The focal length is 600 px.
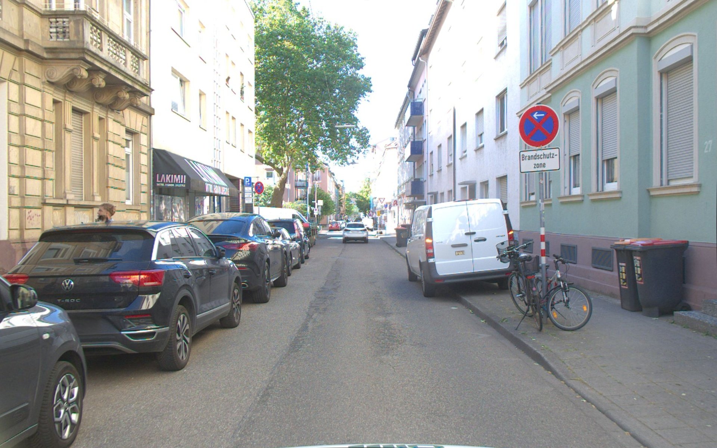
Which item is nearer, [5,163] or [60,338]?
[60,338]

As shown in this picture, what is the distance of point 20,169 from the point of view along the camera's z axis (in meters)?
11.7

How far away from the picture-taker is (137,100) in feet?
51.4

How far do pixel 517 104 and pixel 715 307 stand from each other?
1187 cm

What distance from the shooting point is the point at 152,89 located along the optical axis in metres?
19.1

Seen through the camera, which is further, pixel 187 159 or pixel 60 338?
pixel 187 159

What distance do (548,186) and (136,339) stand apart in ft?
41.2

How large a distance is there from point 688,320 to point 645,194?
2.80 meters

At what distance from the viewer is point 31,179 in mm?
11929

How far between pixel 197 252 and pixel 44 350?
3.54 meters

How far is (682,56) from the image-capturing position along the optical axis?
29.9ft

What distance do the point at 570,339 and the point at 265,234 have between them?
6.70 metres

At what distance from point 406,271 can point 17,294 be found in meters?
15.8

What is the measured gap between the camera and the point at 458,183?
29665mm

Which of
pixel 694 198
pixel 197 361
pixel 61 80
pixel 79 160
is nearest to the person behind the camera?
pixel 197 361

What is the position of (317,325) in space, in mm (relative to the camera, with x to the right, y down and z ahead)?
(-697, 1489, 8964)

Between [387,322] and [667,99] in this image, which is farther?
[667,99]

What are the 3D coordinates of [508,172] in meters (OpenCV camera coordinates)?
(4.75, -1.51, 19.87)

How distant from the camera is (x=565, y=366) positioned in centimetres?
634

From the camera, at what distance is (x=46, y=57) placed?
478 inches

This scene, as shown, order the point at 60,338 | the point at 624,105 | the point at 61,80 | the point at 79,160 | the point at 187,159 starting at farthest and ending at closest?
the point at 187,159 → the point at 79,160 → the point at 61,80 → the point at 624,105 → the point at 60,338

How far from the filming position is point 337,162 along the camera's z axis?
231 ft

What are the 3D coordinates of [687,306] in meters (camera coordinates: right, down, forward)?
(4.57, 1.16, 8.52)
